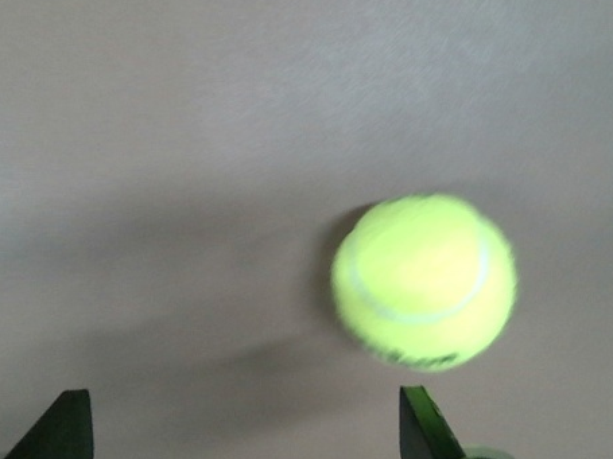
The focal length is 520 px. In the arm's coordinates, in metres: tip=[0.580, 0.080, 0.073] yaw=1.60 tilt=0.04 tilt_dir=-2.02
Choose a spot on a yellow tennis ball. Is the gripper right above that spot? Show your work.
Yellow tennis ball: at (422, 269)
Where the gripper would land: (261, 321)
Offset right in the picture ≈ 0.060 m
Offset up in the picture ≈ 0.036 m
Picture right, in the arm's axes = (cos(yaw), sin(yaw)) = (cos(1.60), sin(1.60)) = (-0.029, 1.000)
Picture up, in the arm's axes = (-sin(yaw), cos(yaw)) = (-1.000, -0.029)
Move = offset right × picture right + offset up × picture up = 0.060 × (-0.029, 1.000) + 0.036 × (-1.000, -0.029) = (-0.038, 0.059) m
Goal = tip + move = (0.580, 0.080) + (-0.038, 0.059) = (0.542, 0.139) m
Length of the move = √((-0.038)² + 0.059²) = 0.070 m
Lined up (within 0.02 m)? 0.070 ≥ 0.02, so no
